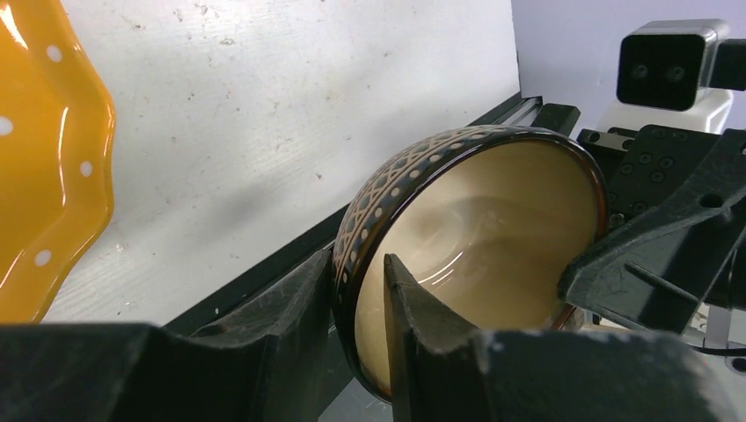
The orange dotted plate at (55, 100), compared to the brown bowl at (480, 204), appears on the left side in the image.
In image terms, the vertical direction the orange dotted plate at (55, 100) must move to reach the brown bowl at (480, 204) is down.
